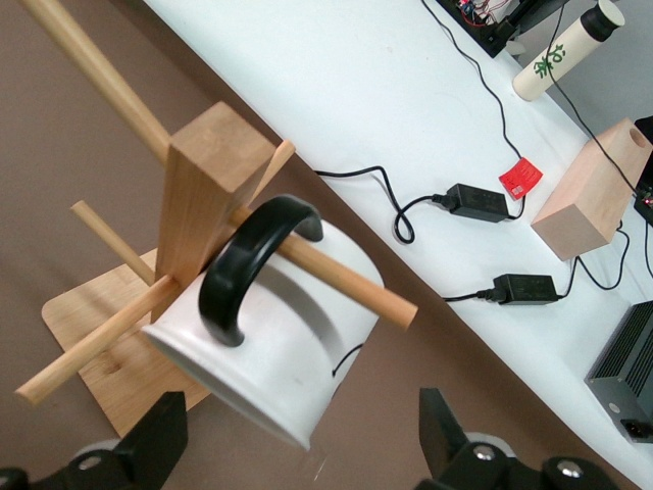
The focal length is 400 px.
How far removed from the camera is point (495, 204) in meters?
0.670

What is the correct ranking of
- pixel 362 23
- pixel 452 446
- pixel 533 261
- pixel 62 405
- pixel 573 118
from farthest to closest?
pixel 573 118 > pixel 362 23 > pixel 533 261 > pixel 62 405 > pixel 452 446

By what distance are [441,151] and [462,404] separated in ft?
1.390

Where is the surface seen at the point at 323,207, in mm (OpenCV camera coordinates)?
(-8, -58, 547)

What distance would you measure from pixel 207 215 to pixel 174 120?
16.63 inches

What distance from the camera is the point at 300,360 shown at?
0.528 feet

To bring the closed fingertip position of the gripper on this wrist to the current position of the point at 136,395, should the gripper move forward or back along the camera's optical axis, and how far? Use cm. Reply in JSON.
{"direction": "forward", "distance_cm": 20.6}

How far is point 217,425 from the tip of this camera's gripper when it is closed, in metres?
0.278

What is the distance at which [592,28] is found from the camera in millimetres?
747

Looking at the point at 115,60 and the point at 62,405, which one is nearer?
the point at 62,405

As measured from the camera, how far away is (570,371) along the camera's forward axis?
64.1cm

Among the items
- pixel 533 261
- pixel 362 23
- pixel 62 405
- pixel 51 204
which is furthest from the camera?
pixel 362 23

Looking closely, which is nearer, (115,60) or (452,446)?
(452,446)

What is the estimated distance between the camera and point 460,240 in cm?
64.6

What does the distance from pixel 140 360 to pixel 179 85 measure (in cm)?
35.9

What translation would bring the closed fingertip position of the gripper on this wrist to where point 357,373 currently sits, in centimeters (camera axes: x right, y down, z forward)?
(4.4, 8.7, 31.4)

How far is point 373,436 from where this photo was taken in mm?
458

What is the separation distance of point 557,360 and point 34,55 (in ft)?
2.763

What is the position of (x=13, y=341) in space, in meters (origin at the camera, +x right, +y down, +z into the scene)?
(-0.285, 0.083, 0.353)

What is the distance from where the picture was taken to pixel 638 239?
868 mm

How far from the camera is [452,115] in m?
0.757

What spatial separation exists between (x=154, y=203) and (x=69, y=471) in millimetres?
391

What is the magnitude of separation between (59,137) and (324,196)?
321 mm

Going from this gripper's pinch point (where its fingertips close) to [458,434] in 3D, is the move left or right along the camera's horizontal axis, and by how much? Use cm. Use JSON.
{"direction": "right", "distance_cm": 4.8}

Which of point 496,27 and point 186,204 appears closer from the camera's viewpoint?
point 186,204

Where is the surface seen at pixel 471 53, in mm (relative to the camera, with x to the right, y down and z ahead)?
(314, -433, 868)

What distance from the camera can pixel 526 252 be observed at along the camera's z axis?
2.305 ft
